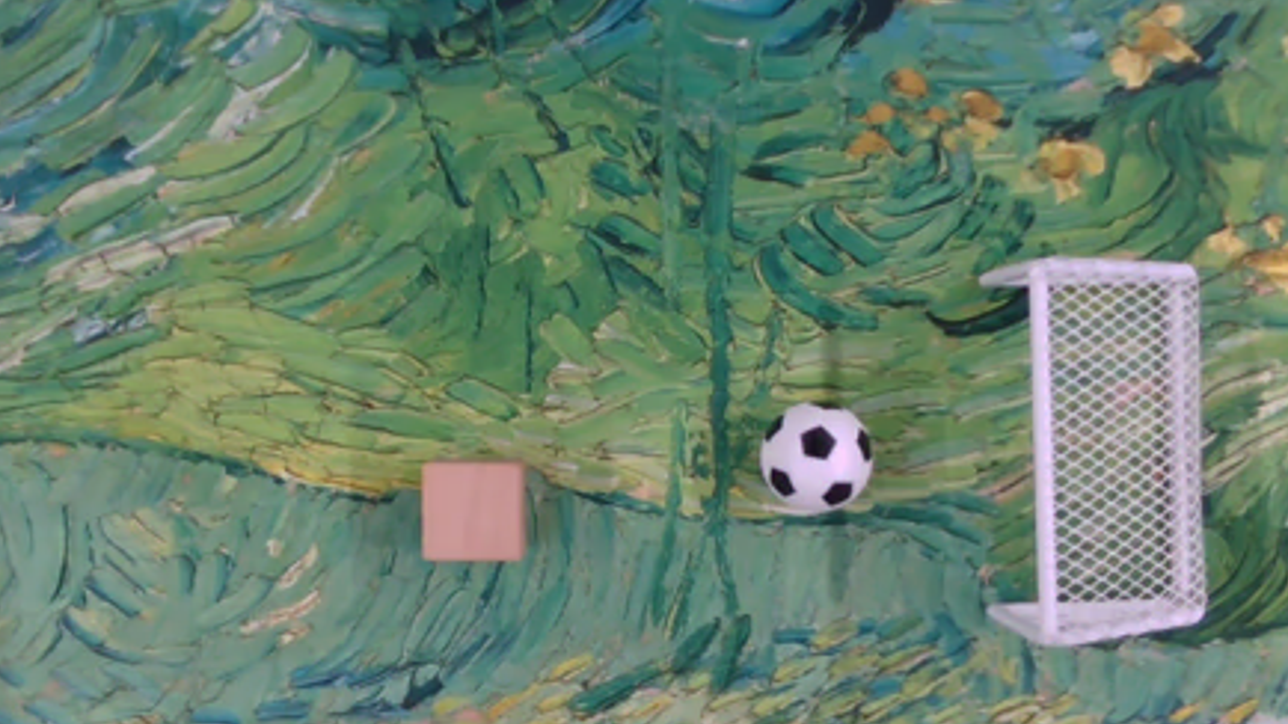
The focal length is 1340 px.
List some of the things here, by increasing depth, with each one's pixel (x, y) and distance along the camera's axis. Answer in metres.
black and white soccer ball: [814, 458]; 0.413 m
pink wooden cube: [470, 511]; 0.418 m
white toy soccer goal: [1114, 345]; 0.442 m

